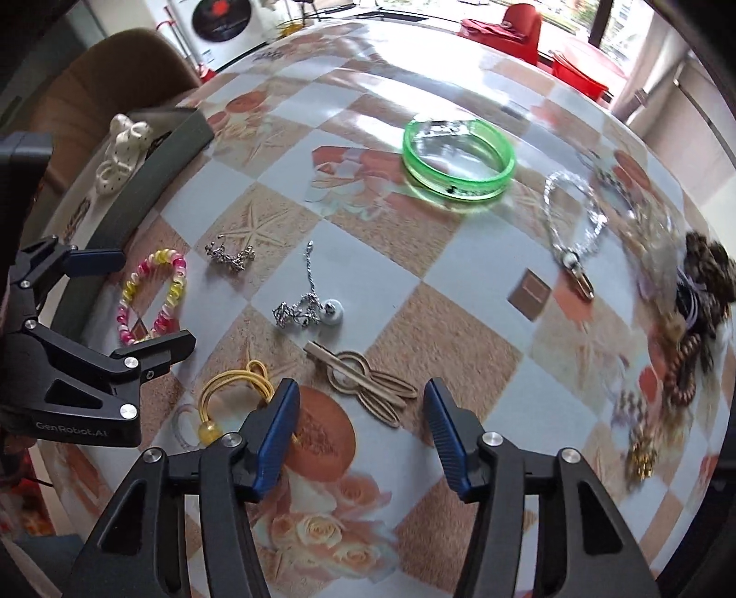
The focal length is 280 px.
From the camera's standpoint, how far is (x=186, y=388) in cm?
13.6

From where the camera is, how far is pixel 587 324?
0.125m

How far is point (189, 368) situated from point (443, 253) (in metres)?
0.156

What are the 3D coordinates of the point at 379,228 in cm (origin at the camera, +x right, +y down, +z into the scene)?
(1.1, -4.8, 15.2)

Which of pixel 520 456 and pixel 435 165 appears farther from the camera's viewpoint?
pixel 435 165

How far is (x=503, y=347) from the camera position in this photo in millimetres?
128

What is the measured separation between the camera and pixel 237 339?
0.464 feet

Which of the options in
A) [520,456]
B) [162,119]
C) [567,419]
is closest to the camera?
[520,456]

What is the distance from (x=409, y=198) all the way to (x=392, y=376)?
4.00 inches

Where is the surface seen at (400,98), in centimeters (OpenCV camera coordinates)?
(3.4, -18.3, 18.7)

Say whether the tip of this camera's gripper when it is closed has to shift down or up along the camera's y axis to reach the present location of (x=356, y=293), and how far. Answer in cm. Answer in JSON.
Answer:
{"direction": "up", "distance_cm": 4.7}

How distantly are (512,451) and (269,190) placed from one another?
19.0 centimetres

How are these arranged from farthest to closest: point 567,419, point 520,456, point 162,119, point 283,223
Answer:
point 162,119 > point 283,223 > point 567,419 > point 520,456

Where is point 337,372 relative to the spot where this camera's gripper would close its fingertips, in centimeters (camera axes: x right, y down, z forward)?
(-1.2, -0.9, 0.3)

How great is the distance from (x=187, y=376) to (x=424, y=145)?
0.694 feet

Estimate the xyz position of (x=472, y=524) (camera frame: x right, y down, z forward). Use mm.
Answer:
(56, 105, 104)

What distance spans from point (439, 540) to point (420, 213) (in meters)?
0.177

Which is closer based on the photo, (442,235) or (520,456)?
(520,456)

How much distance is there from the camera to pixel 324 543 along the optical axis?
0.108m

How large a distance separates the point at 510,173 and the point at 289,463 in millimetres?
206

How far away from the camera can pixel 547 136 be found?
16.3 cm

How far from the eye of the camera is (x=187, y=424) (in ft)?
0.427

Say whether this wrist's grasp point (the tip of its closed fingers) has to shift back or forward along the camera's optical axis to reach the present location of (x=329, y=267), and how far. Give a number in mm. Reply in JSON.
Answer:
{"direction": "forward", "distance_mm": 19}

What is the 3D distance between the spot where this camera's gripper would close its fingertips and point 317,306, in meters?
0.048

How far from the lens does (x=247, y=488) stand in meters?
0.063

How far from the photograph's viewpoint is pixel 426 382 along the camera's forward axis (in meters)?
0.127

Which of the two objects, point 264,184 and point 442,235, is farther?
point 264,184
